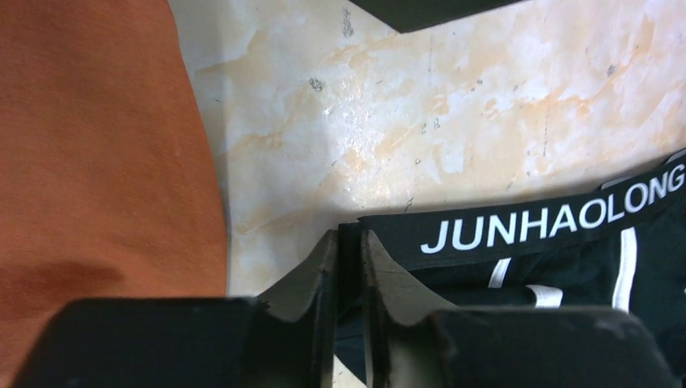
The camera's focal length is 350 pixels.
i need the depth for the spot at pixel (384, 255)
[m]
About 0.110 m.
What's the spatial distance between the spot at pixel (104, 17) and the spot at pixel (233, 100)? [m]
About 0.050 m apart.
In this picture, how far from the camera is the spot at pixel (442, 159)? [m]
0.163 m, roughly.
